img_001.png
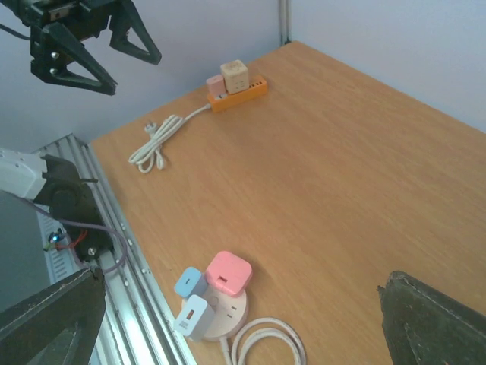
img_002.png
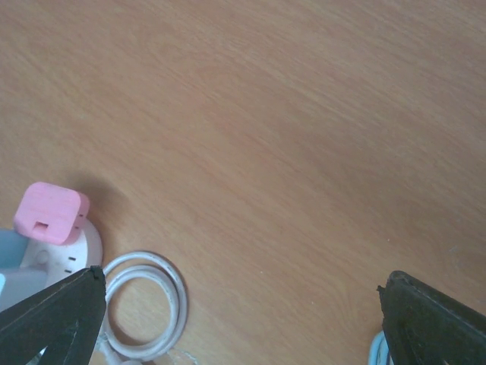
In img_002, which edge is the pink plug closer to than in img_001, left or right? Left
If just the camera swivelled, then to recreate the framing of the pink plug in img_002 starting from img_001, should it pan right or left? Right
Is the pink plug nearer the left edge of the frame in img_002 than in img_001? Yes
